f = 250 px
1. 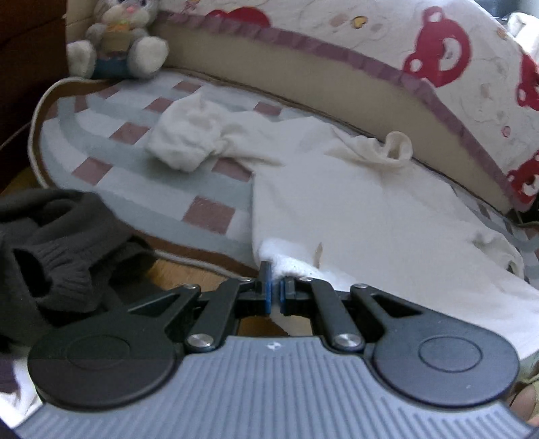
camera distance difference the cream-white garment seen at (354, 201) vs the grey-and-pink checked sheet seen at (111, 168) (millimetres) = 85
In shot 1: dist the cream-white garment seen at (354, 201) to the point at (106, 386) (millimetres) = 454
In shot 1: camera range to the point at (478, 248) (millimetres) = 467
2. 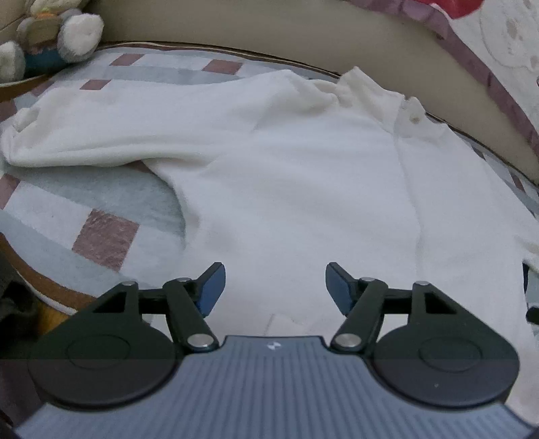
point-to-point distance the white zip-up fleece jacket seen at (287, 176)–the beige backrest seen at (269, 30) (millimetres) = 397
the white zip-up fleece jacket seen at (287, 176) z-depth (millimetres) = 283
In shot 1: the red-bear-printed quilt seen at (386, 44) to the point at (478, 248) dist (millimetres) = 572
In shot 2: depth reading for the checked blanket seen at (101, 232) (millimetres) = 211
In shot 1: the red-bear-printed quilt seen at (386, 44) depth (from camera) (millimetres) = 502
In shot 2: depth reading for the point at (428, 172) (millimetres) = 347
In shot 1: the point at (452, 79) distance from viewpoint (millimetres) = 496
